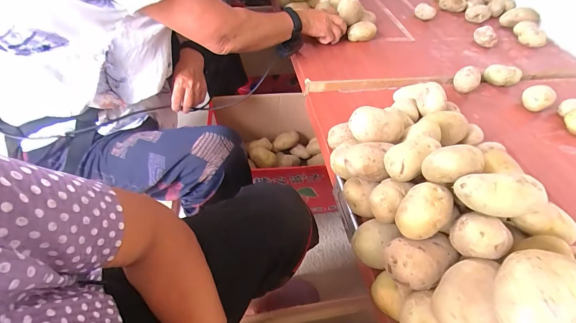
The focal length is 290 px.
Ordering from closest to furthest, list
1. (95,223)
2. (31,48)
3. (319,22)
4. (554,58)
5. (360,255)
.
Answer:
1. (95,223)
2. (360,255)
3. (31,48)
4. (319,22)
5. (554,58)

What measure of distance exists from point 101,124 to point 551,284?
2.177ft

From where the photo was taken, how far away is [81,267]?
0.250 m

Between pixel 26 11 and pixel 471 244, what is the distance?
0.658 metres

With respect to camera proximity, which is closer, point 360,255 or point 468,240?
point 468,240

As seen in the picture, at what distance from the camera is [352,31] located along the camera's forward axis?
74.5 cm

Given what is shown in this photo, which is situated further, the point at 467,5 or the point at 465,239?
the point at 467,5

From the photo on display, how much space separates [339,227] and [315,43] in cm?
52.4

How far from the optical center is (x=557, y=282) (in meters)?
0.232

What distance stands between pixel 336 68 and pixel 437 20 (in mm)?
432

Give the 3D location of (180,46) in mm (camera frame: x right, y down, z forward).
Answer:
(-248, -265, 655)

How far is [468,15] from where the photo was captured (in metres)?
0.887

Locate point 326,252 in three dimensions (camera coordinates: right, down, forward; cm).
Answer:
(10.9, 25.9, 82.3)

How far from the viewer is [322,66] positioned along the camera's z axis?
751 mm

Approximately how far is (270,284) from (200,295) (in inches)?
5.26

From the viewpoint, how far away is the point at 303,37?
26.00 inches

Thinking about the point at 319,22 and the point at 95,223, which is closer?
the point at 95,223

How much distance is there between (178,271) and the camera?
1.042ft

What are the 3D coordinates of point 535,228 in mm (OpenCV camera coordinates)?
(261, 71, 312)

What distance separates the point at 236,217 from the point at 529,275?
0.300m

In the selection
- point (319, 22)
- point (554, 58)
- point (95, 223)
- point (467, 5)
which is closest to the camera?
point (95, 223)

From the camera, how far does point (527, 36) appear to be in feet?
2.662

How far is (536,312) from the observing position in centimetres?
22.3
